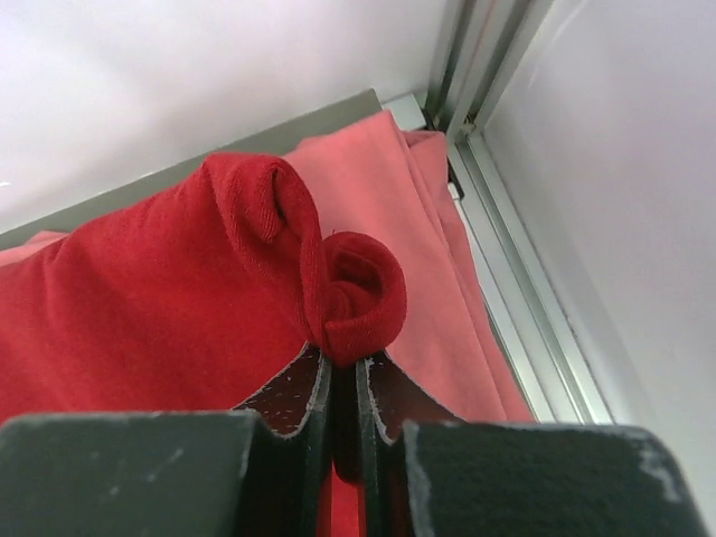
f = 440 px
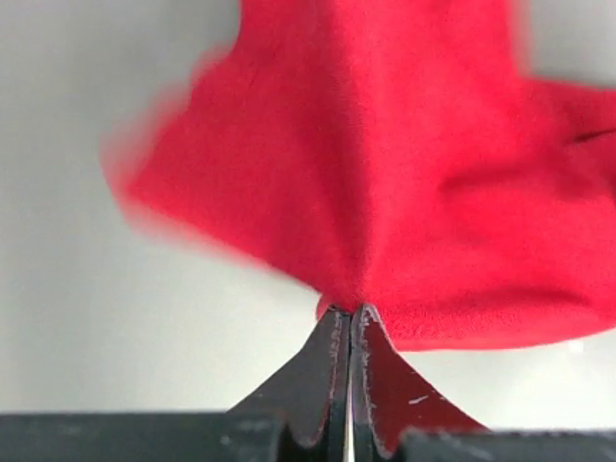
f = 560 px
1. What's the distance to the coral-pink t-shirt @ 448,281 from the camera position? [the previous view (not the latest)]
Somewhere near 19.5cm.
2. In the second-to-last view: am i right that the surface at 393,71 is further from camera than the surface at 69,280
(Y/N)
Y.
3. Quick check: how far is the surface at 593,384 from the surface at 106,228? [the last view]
It comes to 32.7cm.
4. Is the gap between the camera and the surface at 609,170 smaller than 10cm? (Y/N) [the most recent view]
N.
